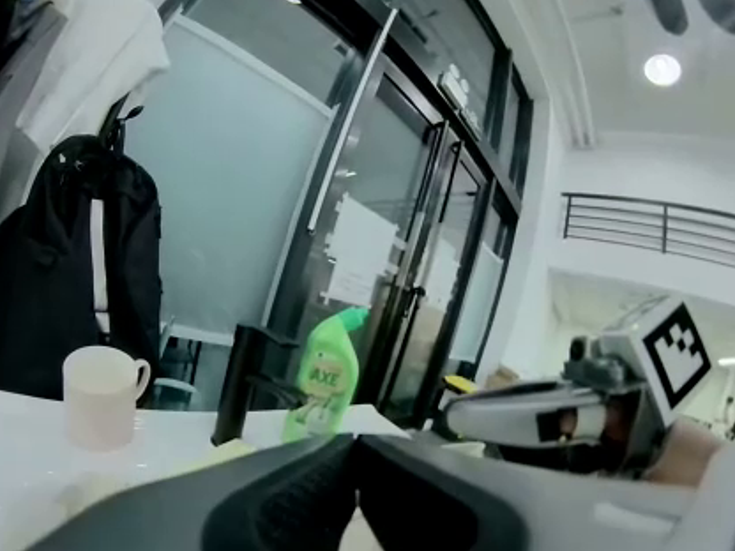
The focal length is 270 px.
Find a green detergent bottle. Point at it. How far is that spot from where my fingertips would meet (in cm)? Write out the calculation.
Where the fingertips would meet: pixel (369, 423), depth ≈ 11.0 cm
Green detergent bottle: pixel (329, 369), depth ≈ 37.5 cm
Forward = object depth − fingertip depth = 37.5 − 11.0 = 26.5 cm
Right of the fingertips ≈ -3.9 cm
Down from the fingertips ≈ 4.6 cm
Total distance = √(forward² + right² + down²) = √(26.5² + (-3.9)² + 4.6²) = 27.2 cm
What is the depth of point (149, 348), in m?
0.42
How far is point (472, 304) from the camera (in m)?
2.66
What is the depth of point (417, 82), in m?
1.50
